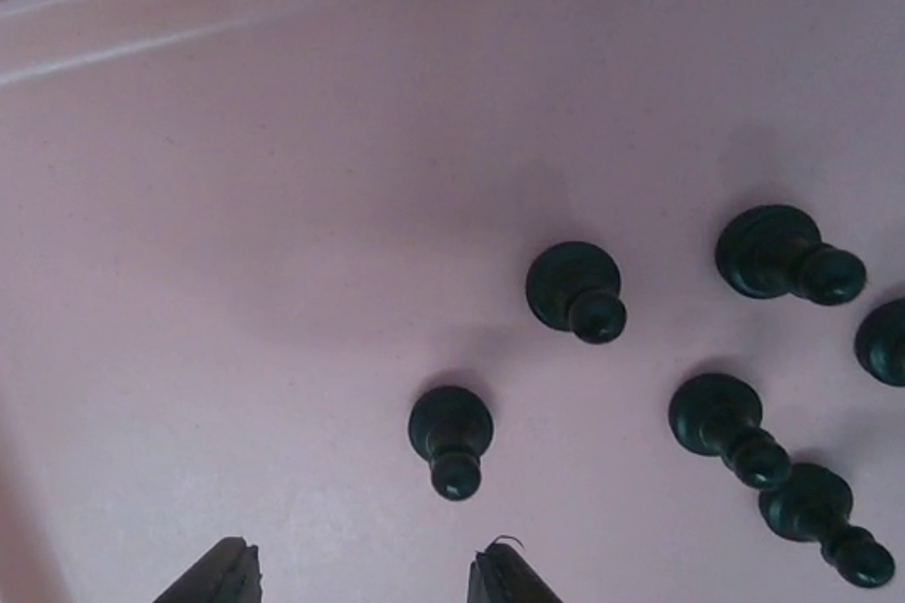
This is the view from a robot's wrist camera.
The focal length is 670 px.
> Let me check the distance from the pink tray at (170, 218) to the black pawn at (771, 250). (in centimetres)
around 10.0 cm
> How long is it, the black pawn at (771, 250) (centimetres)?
around 2.2 cm
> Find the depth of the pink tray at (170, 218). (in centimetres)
around 11.8 cm
